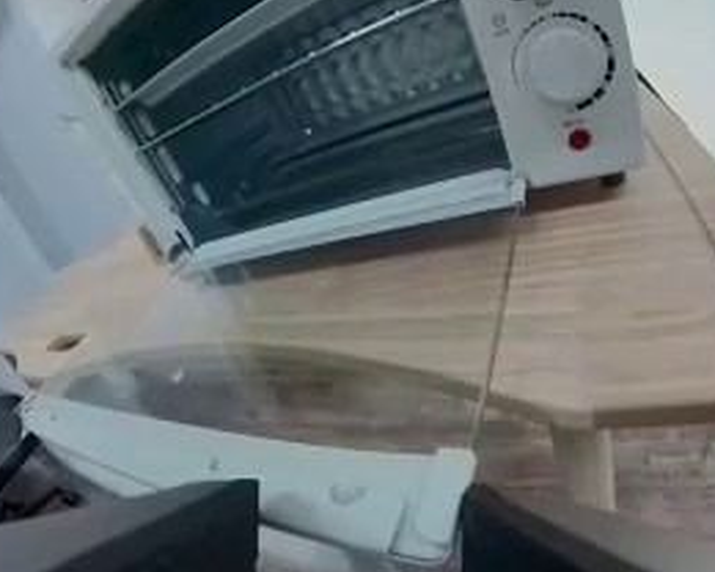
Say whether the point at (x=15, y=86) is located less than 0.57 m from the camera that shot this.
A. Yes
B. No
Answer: B.
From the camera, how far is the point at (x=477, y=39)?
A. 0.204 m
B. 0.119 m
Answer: A.
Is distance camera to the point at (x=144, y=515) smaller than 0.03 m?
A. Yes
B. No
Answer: B.
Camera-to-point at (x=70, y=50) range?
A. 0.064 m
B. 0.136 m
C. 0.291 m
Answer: C.
